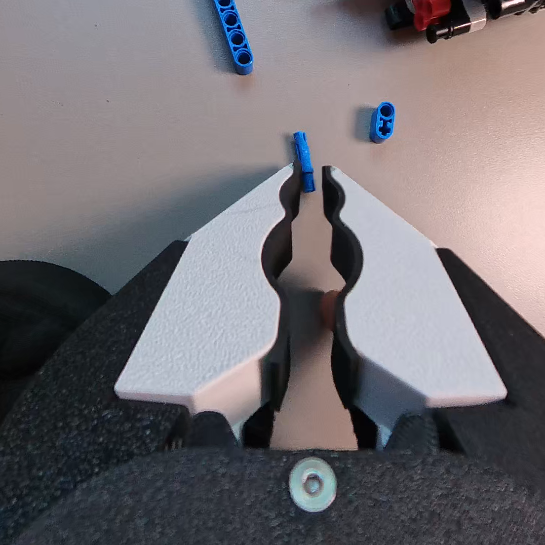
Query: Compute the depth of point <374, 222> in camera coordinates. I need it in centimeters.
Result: The depth is 10 cm.
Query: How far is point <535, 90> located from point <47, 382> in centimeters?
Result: About 20 cm.
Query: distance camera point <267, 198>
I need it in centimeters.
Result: 11 cm, roughly.
